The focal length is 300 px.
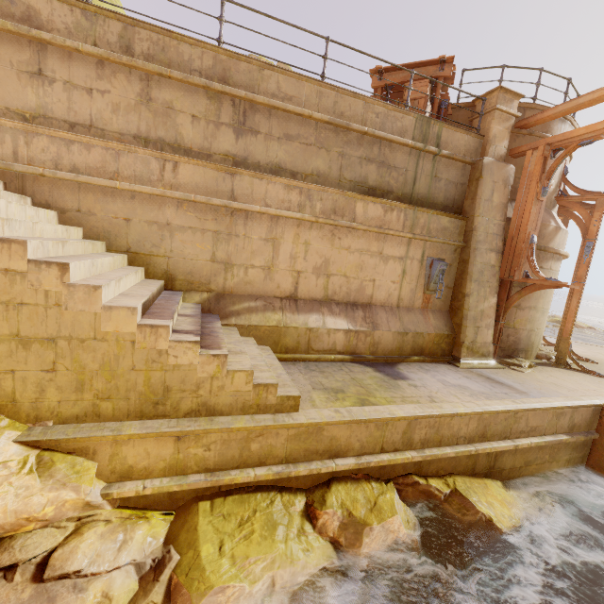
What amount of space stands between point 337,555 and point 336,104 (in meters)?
8.06

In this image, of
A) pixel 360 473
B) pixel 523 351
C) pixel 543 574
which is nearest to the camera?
pixel 360 473

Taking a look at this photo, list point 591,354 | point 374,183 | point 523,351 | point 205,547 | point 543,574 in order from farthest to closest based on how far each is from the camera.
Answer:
point 591,354, point 523,351, point 374,183, point 543,574, point 205,547

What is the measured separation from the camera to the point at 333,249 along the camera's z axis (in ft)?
22.7

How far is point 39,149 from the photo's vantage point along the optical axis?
498 cm

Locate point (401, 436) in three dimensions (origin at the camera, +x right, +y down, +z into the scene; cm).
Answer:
(159, 215, 483)

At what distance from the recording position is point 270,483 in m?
4.23

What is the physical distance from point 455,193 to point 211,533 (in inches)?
342

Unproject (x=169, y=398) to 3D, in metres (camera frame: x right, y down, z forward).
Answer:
(-1.65, 1.20, 3.76)

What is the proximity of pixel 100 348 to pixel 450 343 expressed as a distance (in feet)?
25.3

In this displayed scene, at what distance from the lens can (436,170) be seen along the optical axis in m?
7.61

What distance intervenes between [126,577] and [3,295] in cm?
315

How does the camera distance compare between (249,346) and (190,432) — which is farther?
(249,346)

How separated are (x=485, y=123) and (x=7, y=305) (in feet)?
33.6

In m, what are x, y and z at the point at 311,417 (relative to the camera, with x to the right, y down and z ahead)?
(0.14, 1.64, 4.28)

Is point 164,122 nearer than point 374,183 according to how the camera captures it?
Yes

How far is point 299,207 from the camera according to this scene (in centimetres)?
650

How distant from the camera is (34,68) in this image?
494 centimetres

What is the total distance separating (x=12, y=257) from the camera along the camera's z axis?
303 centimetres

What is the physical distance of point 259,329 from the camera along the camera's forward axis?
6.28 meters

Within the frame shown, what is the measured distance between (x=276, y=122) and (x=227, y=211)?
213 cm

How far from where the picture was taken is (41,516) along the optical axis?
10.1 ft

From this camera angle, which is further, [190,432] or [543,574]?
[543,574]
